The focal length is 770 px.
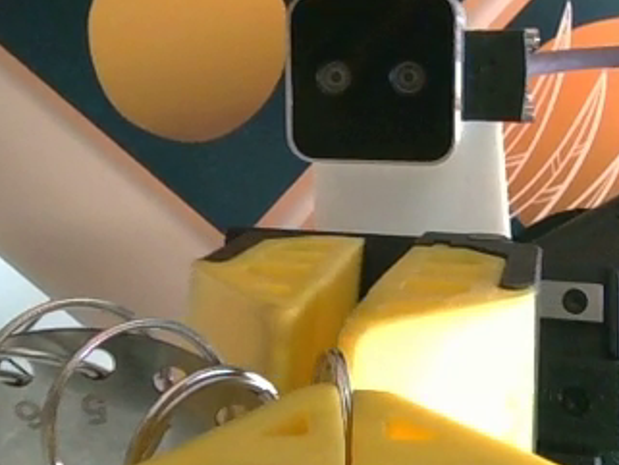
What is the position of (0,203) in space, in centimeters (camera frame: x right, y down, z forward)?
(-28.7, -2.8, 71.8)

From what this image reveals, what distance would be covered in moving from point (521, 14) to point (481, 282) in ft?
1.849

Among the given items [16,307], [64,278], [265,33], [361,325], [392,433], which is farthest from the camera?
[64,278]

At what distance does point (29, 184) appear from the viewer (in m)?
0.711

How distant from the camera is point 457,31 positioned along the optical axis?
17.5 cm

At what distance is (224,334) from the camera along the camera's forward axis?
0.120 metres

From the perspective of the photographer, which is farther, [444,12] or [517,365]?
[444,12]

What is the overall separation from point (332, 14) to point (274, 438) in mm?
125

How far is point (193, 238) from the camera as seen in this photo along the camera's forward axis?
0.720 metres

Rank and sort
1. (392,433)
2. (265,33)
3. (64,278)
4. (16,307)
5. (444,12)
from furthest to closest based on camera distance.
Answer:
(64,278)
(265,33)
(16,307)
(444,12)
(392,433)

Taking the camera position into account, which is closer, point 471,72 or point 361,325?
point 361,325

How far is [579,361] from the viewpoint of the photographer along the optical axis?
17.2 centimetres

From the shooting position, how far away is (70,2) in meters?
0.657

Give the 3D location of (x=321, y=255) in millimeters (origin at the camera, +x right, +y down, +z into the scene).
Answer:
(2, 4, 149)

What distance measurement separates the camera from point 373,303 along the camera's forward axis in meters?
0.114

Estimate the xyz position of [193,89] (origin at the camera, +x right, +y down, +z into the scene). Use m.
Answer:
(-0.103, -0.128, 0.677)

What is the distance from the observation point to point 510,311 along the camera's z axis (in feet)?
0.389

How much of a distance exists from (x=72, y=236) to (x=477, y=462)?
2.272 ft

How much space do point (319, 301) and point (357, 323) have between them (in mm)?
18

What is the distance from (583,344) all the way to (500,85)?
0.210ft

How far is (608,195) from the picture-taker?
684 mm

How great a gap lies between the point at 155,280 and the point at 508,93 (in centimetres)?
59.0

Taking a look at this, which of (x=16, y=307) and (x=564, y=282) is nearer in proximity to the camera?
(x=564, y=282)
